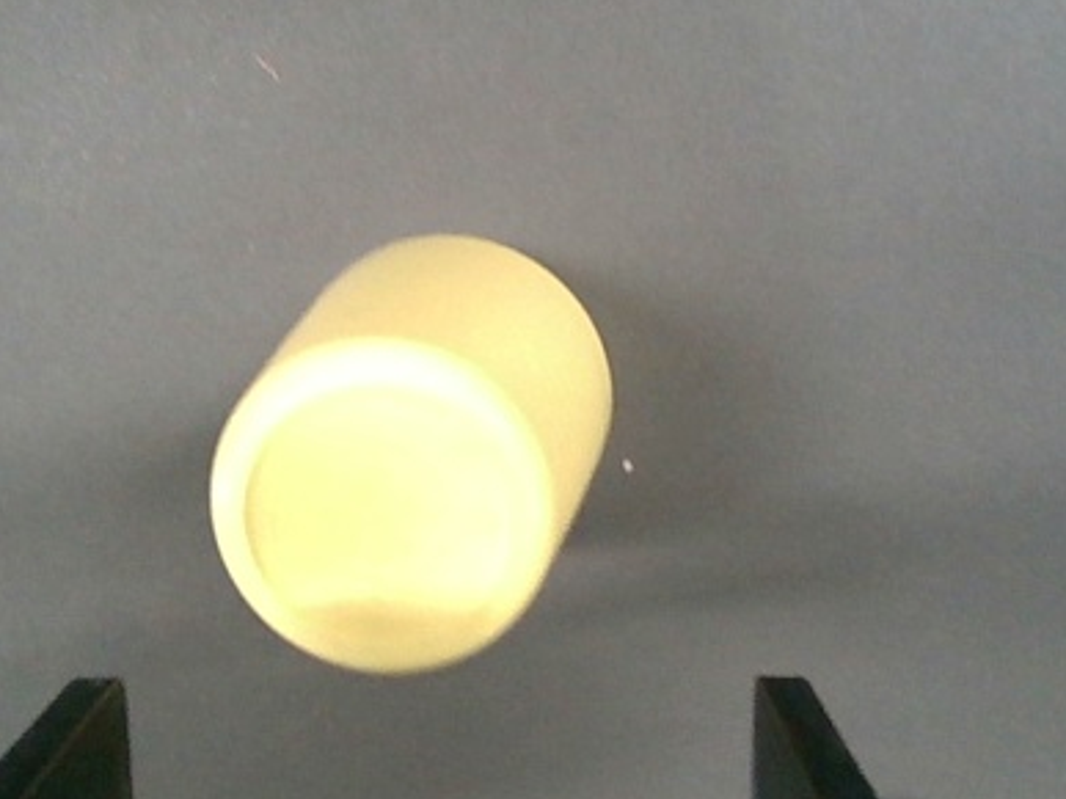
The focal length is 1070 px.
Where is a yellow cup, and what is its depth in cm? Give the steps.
Location: (406, 461)
Edges: (260, 375), (565, 528)
Span in the image = √((565 - 260)² + (528 - 375)²) = 341 px
Real span ≈ 5.6 cm
Depth = focal length · real span / span in the image = 1070 · 5.6 / 341 = 17.6 cm
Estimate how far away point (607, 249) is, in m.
0.244
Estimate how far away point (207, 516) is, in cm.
26.2
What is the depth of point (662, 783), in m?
0.266
